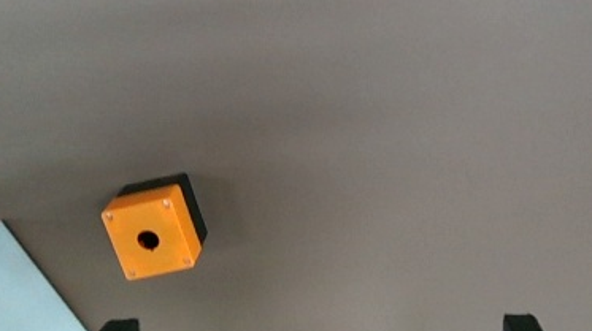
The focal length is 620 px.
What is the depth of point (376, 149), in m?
0.648
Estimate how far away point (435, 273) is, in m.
0.695
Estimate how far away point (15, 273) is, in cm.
64.3
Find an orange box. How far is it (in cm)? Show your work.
Location: (154, 220)
Opposite edges: (140, 182), (170, 271)
Size in pixels = √((170 - 140)² + (271 - 182)²) = 94 px
Actual size ≈ 9.8 cm
Distance from the camera = focal length × actual size / size in pixels = 620 × 9.8 / 94 = 64.6 cm
